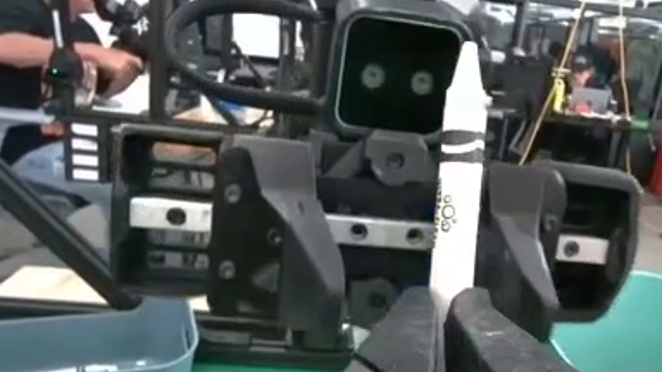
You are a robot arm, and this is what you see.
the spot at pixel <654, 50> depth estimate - 14.2 feet.
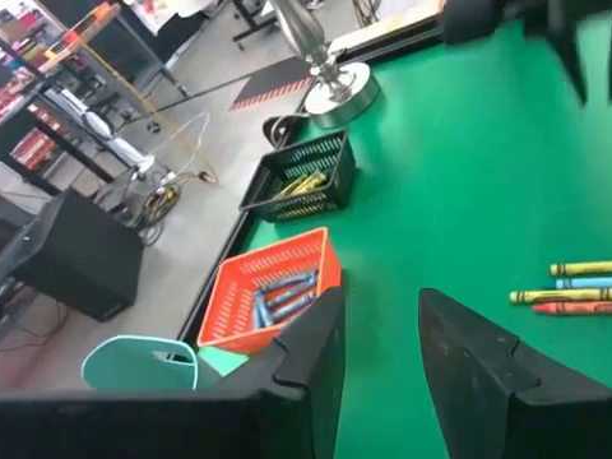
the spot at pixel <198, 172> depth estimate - 10.2 feet.
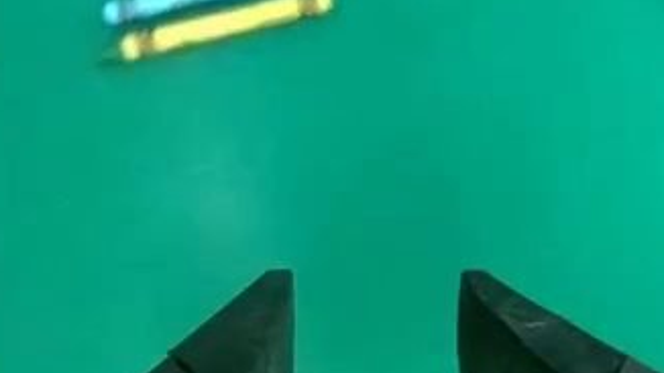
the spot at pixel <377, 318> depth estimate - 0.8 feet.
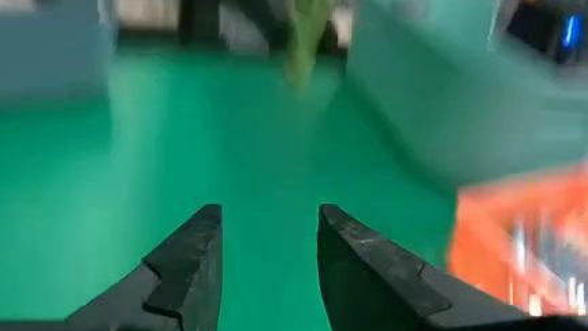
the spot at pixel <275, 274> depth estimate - 0.9 feet.
